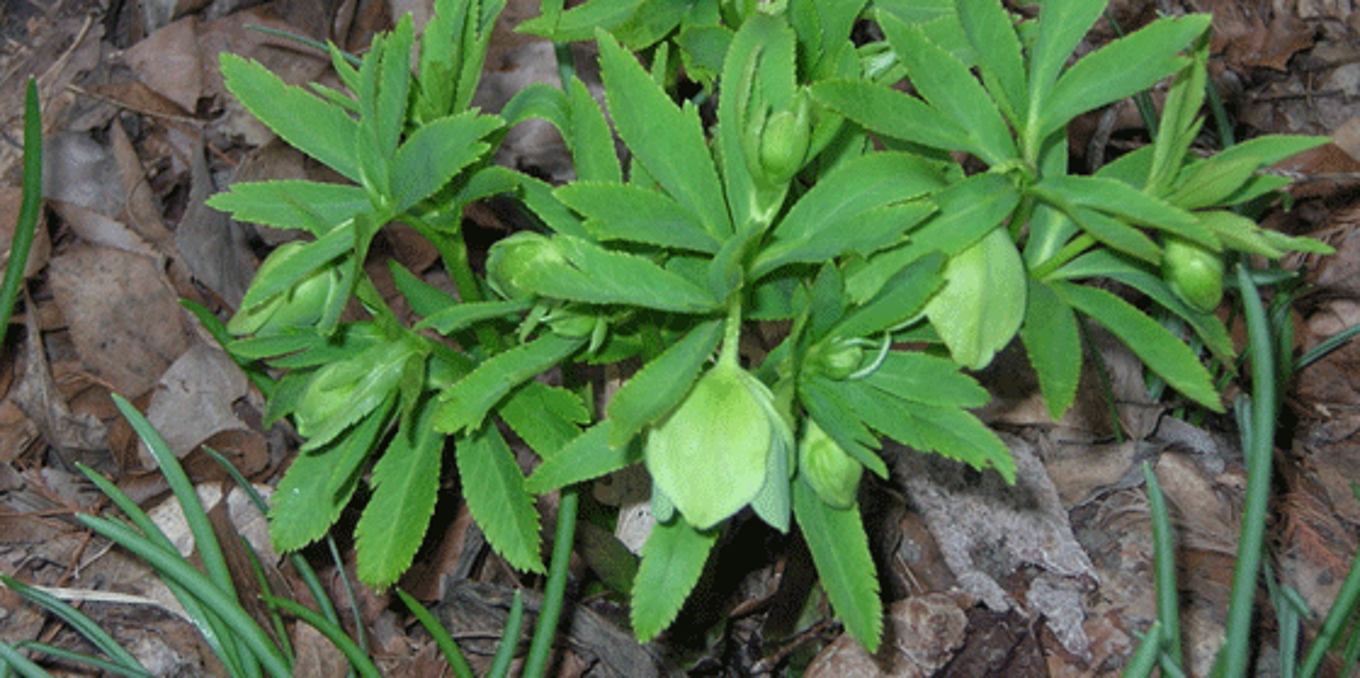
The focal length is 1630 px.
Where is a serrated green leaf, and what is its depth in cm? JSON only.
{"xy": [664, 137], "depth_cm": 36.2}
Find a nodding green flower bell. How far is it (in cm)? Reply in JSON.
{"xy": [715, 445], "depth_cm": 33.9}
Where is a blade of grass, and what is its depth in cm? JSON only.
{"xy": [1164, 572], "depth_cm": 39.2}
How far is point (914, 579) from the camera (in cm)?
53.2
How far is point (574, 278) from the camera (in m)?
0.336
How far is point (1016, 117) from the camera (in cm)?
36.6
